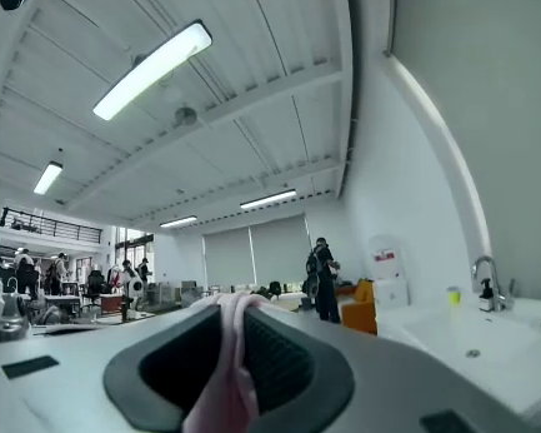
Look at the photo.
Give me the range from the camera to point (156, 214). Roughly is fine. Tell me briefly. From the viewpoint of this photo, point (156, 214) is 435 cm away.
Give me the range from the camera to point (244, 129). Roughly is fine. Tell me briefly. From the viewpoint of this photo, point (244, 129) is 231 cm away.
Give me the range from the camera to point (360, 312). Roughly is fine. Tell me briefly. From the viewpoint of this photo, point (360, 312) is 233 cm away.
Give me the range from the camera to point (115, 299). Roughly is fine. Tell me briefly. From the viewpoint of this photo, point (115, 299) is 326 cm away.
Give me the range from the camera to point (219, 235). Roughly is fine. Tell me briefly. From the viewpoint of this photo, point (219, 235) is 579 cm away.
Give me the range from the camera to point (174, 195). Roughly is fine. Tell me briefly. From the viewpoint of this photo, point (174, 195) is 373 cm away.
